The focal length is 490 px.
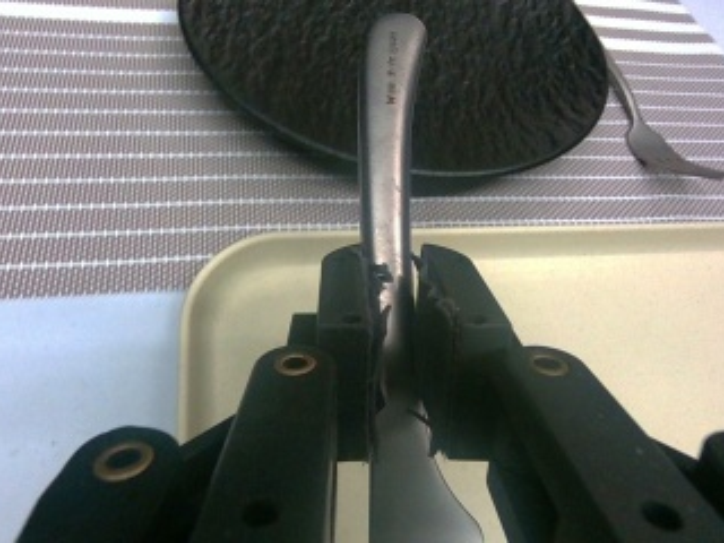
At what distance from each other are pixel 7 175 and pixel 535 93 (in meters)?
0.231

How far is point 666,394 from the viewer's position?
0.180 meters

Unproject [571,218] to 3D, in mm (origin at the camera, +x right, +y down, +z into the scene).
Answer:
(92, -23, 220)

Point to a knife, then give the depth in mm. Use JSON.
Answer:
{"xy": [388, 136], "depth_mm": 113}

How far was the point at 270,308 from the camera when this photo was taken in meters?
0.167

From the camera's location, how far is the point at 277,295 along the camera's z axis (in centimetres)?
17.0

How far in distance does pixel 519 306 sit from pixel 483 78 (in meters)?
0.125

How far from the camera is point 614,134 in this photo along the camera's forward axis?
256mm

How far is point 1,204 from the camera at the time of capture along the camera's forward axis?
0.172 meters

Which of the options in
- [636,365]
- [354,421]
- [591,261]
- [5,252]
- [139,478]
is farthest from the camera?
[591,261]

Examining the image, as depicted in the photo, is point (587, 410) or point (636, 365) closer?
point (587, 410)

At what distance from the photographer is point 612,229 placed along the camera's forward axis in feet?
0.656

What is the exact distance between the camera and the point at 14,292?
157 millimetres

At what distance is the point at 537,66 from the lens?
253 mm

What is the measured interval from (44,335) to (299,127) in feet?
0.376

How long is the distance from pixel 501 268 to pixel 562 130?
0.074 m

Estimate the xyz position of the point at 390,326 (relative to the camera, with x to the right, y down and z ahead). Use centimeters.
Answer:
(0.5, 1.0, 9.3)

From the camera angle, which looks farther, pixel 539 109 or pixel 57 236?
pixel 539 109
